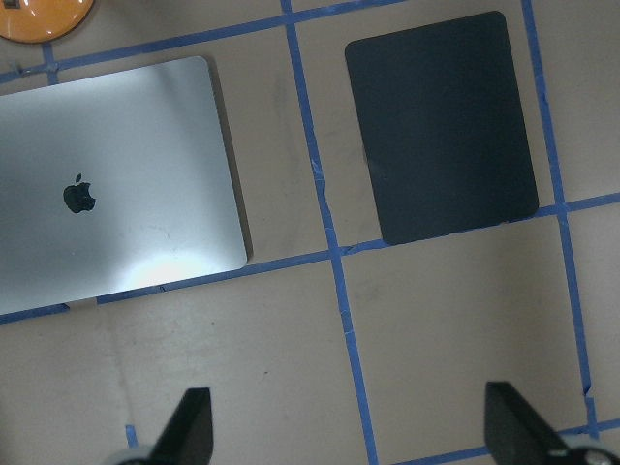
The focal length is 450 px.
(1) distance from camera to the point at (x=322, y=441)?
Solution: 47.6 cm
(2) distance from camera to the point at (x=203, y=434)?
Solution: 13.5 cm
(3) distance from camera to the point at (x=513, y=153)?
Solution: 45.7 cm
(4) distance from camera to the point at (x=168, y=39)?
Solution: 44.6 cm
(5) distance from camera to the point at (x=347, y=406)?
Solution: 47.4 cm
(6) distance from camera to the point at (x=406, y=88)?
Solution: 45.1 cm
